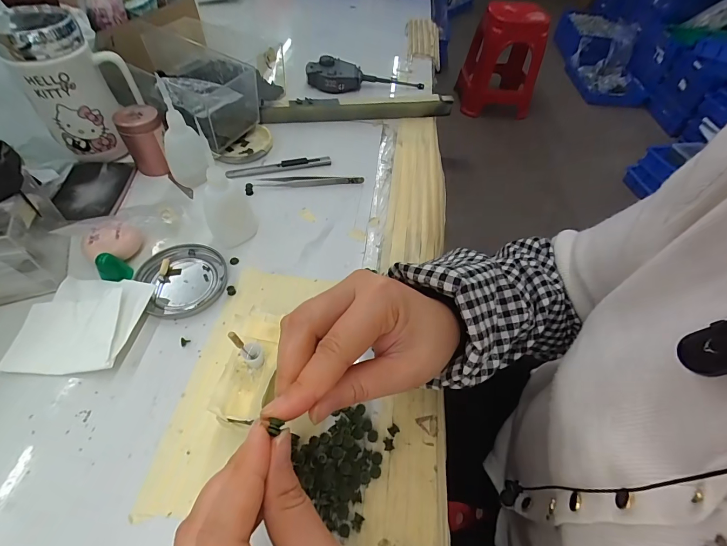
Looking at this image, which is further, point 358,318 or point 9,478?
point 9,478

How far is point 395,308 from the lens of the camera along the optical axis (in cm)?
18.6

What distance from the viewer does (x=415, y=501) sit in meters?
0.235

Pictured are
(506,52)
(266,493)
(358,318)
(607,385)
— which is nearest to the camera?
(266,493)

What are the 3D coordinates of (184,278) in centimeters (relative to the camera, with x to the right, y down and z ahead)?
(-16.9, 0.5, 33.0)

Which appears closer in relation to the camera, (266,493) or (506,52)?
(266,493)

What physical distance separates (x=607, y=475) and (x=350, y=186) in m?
0.353

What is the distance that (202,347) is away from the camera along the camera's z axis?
291mm

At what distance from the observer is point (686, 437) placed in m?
0.165

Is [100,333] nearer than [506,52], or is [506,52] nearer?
[100,333]

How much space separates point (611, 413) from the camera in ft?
0.661

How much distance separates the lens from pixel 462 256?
0.288m

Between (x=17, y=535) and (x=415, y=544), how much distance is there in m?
0.244

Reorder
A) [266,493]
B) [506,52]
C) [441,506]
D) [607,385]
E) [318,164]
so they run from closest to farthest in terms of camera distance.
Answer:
[266,493], [607,385], [441,506], [318,164], [506,52]

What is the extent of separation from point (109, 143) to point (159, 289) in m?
0.214

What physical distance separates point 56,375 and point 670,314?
0.415m

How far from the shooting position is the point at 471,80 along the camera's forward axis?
214.8 cm

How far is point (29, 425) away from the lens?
0.812ft

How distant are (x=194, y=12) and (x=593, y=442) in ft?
2.489

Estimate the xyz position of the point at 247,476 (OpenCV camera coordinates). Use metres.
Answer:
(-0.045, 0.079, 0.136)

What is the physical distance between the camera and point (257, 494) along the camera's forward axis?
0.134 m

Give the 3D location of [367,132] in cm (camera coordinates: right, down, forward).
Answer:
(0.5, -20.3, 50.5)

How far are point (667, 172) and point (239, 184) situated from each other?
1912mm
